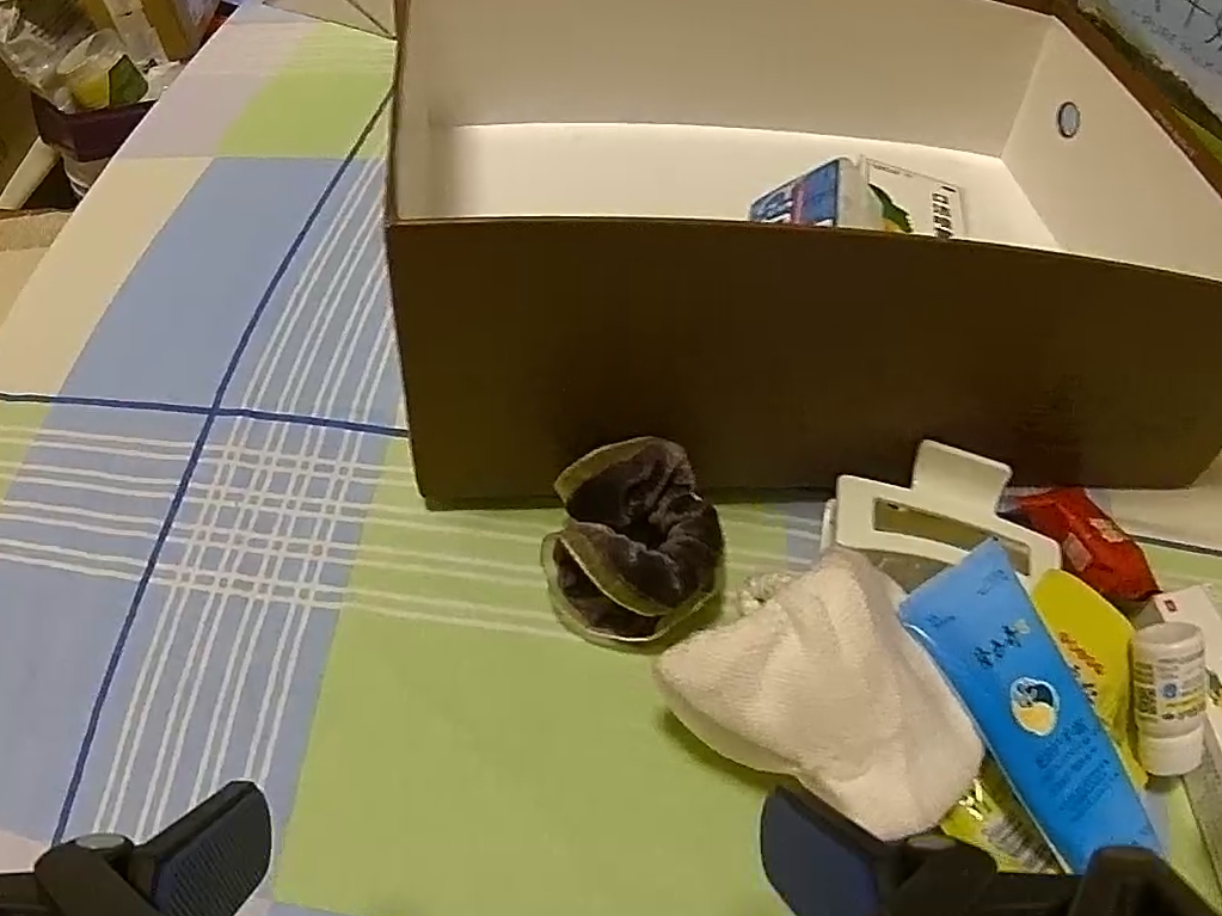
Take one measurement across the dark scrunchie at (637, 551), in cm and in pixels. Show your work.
Actual span ≈ 5.8 cm
Opposite edges: (544, 571), (721, 526)
Apparent span = √((721 − 544)² + (571 − 526)²) = 183 px
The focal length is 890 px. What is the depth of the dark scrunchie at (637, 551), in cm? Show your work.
Depth = focal length × actual span ÷ apparent span = 890 × 5.8 ÷ 183 = 28.2 cm
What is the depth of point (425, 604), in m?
0.293
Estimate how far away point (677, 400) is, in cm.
26.8
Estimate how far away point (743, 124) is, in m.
0.433
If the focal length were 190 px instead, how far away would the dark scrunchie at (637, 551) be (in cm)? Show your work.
Depth = focal length × actual span ÷ apparent span = 190 × 5.8 ÷ 183 = 6.0 cm
